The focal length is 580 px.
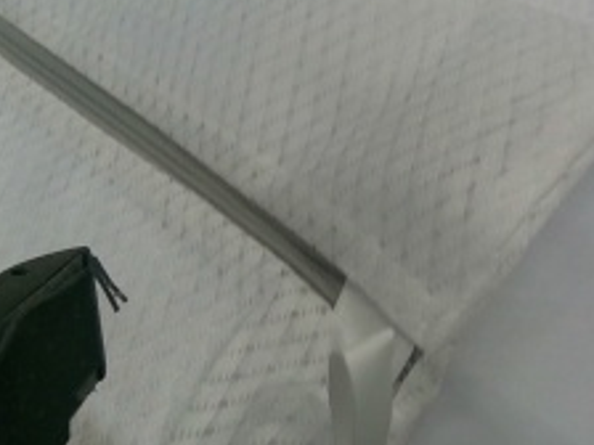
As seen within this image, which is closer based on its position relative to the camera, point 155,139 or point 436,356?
point 436,356

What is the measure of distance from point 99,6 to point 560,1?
0.535ft

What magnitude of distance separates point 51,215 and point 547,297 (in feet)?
0.46

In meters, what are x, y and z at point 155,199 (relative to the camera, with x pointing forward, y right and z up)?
(0.169, -0.040, 0.006)

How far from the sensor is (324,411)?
135mm

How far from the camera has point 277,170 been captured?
16.2cm

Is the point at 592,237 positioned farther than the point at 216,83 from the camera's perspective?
No

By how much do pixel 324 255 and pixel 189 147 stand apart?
5.5 centimetres

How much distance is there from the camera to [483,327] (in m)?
0.14

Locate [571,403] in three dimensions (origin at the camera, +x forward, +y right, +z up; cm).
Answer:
(13.4, 6.6, -4.4)

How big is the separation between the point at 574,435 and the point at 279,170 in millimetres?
100

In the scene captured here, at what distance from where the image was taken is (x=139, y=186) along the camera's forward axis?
171mm

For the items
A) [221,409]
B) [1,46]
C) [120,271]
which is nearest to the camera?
[221,409]

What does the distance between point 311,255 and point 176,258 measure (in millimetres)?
37

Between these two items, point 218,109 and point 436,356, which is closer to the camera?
point 436,356

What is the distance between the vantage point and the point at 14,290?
0.08 meters

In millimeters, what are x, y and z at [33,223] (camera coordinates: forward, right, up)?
(169, -75, 0)

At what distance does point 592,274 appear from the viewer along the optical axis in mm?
149

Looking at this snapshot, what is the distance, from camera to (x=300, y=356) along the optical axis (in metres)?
0.14

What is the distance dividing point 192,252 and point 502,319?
0.277 feet

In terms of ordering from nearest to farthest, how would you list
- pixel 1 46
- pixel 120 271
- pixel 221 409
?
pixel 221 409
pixel 120 271
pixel 1 46

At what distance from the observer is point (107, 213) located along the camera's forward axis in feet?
0.55

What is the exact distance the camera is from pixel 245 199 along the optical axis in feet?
0.54
